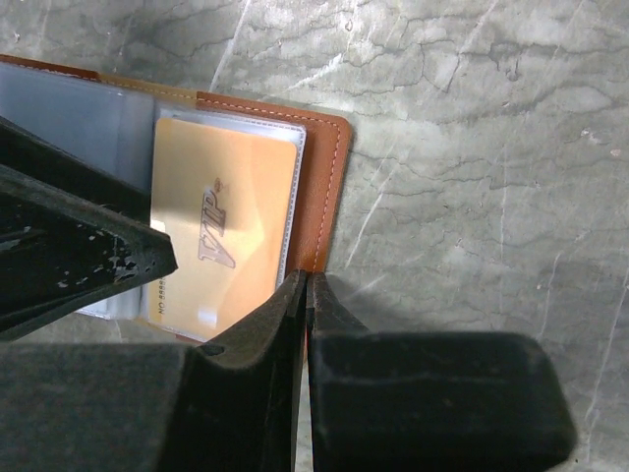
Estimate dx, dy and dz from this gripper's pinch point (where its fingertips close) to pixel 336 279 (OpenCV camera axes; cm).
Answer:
(0.9, 0.1, 0.3)

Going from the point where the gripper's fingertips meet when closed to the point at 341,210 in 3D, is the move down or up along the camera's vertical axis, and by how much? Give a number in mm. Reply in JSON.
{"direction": "up", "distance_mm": 25}

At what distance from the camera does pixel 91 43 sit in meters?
0.153

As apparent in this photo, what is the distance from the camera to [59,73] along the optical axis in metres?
0.158

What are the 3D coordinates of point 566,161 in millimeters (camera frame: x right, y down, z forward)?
(80, -23, 126)

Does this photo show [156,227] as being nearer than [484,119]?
No

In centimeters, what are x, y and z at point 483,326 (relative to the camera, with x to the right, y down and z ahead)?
(6.1, 3.5, 14.5)

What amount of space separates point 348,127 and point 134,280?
0.087 meters

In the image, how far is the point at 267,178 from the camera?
138 mm

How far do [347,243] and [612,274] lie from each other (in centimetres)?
9.2

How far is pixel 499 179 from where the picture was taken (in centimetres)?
13.2

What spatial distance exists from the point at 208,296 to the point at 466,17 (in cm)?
13.6

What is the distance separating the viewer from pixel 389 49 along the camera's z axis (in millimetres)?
130

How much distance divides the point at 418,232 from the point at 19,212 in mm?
120

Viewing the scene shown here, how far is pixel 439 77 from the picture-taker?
0.128 metres

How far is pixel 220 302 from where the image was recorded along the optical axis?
155mm

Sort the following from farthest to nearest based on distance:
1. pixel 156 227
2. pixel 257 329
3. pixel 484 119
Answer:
pixel 156 227
pixel 484 119
pixel 257 329

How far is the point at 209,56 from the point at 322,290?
9.7 centimetres

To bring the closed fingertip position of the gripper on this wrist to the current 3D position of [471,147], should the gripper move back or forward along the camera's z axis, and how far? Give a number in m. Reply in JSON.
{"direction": "back", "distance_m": 0.018}

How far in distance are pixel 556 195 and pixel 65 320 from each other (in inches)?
8.71

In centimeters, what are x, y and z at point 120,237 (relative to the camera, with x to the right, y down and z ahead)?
(-5.7, 0.1, 10.9)

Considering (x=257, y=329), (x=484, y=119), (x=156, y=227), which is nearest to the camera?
(x=257, y=329)

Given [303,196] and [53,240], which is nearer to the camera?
[53,240]

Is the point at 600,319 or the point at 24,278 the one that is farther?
the point at 600,319

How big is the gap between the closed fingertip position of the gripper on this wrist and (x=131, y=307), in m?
0.084

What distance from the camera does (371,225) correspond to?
0.145 metres

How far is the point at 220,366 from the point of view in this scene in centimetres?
4.2
